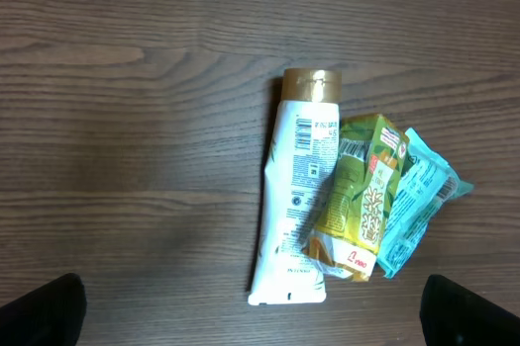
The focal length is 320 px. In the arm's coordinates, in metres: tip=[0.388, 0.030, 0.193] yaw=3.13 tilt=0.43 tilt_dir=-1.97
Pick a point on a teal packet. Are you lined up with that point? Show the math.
Teal packet: pixel (432, 186)
Spot straight below the gripper: (208, 203)
Offset right in the picture: about 0.202 m
Offset up in the picture: about 0.018 m
Picture right, in the arm's axes = (cos(yaw), sin(yaw)) = (cos(3.13), sin(3.13)) = (-1.000, 0.012)
Picture up, in the arm's axes = (-sin(yaw), cos(yaw)) = (-0.012, -1.000)
Move = offset right * picture right + offset up * picture up = 0.202 * (-1.000, 0.012) + 0.018 * (-0.012, -1.000) = (-0.202, -0.016) m
Target = tip + move = (0.388, 0.030) + (-0.202, -0.016) = (0.186, 0.014) m
Distance to move = sqrt((-0.202)^2 + (-0.016)^2) = 0.203 m
Lined up (within 0.02 m)? 0.203 >= 0.02, so no
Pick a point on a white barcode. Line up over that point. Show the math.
White barcode: pixel (304, 123)
Spot straight below the gripper: (208, 203)
Offset right in the picture: about 0.073 m
Offset up in the picture: about 0.070 m
Picture right, in the arm's axes = (cos(yaw), sin(yaw)) = (cos(3.13), sin(3.13)) = (-1.000, 0.012)
Picture up, in the arm's axes = (-sin(yaw), cos(yaw)) = (-0.012, -1.000)
Move = offset right * picture right + offset up * picture up = 0.073 * (-1.000, 0.012) + 0.070 * (-0.012, -1.000) = (-0.074, -0.069) m
Target = tip + move = (0.388, 0.030) + (-0.074, -0.069) = (0.314, -0.039) m
Distance to move = sqrt((-0.074)^2 + (-0.069)^2) = 0.101 m
Lined up before the move (within 0.02 m)? 0.101 >= 0.02, so no
